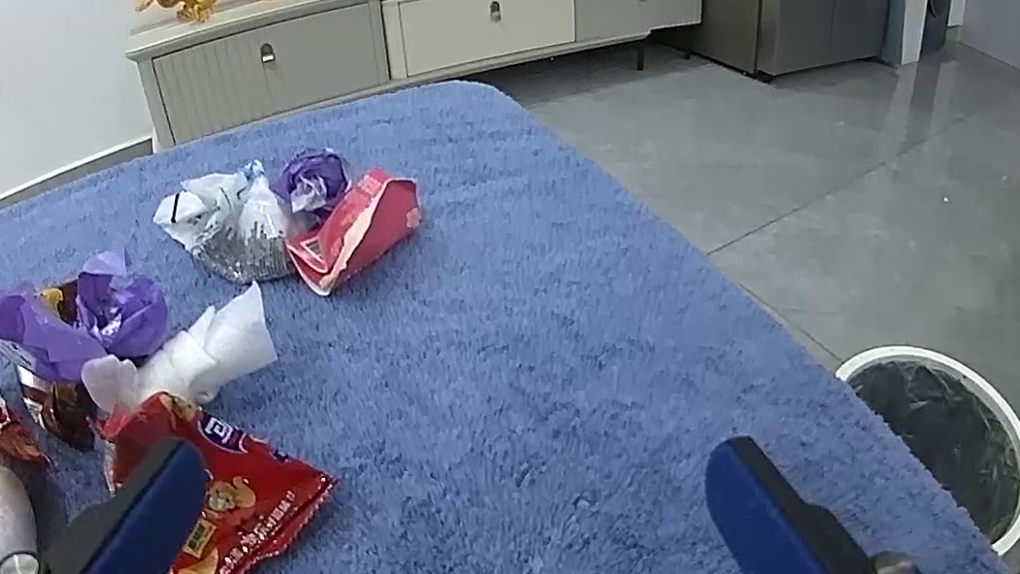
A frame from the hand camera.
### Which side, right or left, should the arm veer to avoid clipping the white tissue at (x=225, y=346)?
right

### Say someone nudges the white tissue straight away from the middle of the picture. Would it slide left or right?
left

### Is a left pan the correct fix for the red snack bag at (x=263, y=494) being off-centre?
yes

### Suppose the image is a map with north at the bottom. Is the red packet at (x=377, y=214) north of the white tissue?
no

